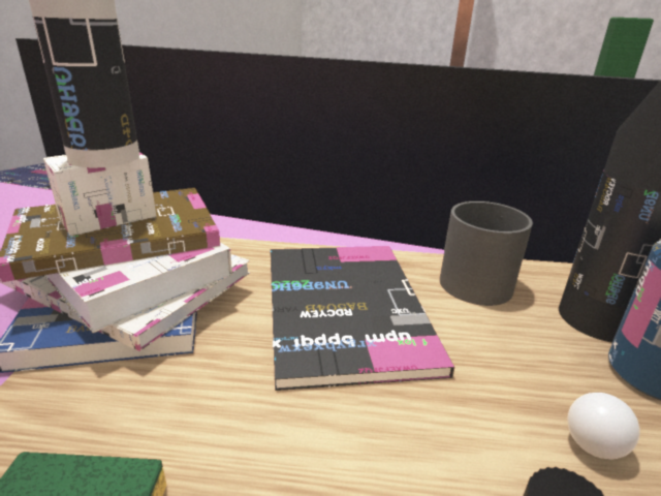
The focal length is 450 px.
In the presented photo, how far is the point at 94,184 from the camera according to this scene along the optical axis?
15.47 inches

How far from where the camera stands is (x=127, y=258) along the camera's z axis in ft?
1.293

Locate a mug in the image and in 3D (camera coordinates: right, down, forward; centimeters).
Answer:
(483, 253), at (15.3, 0.6, 44.7)

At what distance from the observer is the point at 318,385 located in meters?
0.361

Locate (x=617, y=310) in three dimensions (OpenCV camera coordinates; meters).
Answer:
(0.262, 0.057, 0.411)

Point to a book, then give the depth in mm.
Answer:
(349, 320), 420 mm

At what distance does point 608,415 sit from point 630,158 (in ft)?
0.678

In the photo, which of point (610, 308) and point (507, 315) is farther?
point (507, 315)

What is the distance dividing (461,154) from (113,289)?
66.4 centimetres

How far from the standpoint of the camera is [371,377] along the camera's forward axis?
0.366 metres

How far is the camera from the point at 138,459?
271 millimetres

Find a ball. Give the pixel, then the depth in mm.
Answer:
[603,426], 293 mm

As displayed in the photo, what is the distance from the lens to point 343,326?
16.26 inches

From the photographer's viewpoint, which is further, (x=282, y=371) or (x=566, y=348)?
(x=566, y=348)

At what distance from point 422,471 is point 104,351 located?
26.9cm

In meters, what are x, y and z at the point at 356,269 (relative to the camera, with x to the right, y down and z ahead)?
(0.030, 0.024, 0.505)

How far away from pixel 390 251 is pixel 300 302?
0.153 metres

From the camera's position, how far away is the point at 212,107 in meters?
0.921

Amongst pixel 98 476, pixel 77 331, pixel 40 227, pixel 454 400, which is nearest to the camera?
pixel 98 476

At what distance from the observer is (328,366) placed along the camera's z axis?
0.365 meters
